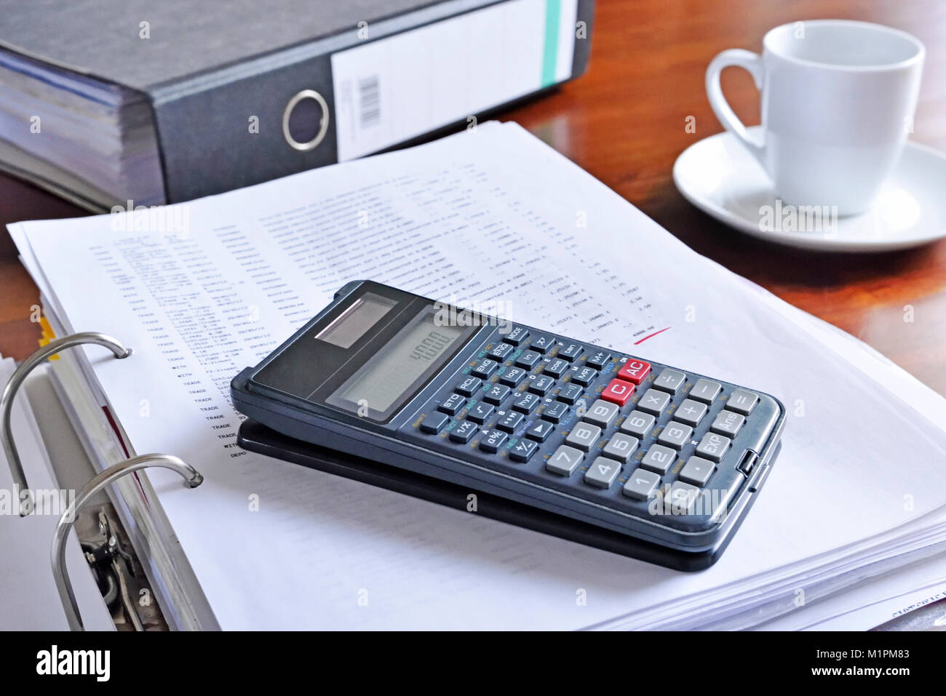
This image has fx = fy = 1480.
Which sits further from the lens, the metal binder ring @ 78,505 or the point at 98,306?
Comparing the metal binder ring @ 78,505 and the point at 98,306, the more distant object is the point at 98,306.

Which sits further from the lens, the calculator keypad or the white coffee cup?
Comparing the calculator keypad and the white coffee cup, the more distant object is the white coffee cup.

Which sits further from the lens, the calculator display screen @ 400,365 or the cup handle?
Comparing the calculator display screen @ 400,365 and the cup handle, the more distant object is the cup handle.

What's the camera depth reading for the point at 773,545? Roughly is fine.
The range from the camera to the point at 773,545 is 353 mm.

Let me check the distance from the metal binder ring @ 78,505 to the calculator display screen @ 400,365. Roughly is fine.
The 3D distance between the metal binder ring @ 78,505 and the calculator display screen @ 400,365 comes to 91 mm.

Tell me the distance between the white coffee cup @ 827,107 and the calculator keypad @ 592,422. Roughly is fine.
The distance from the white coffee cup @ 827,107 to the calculator keypad @ 592,422 is 178 mm.

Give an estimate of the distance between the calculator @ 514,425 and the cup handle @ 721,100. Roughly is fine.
The cup handle @ 721,100 lies at a distance from the calculator @ 514,425 of about 220 mm.

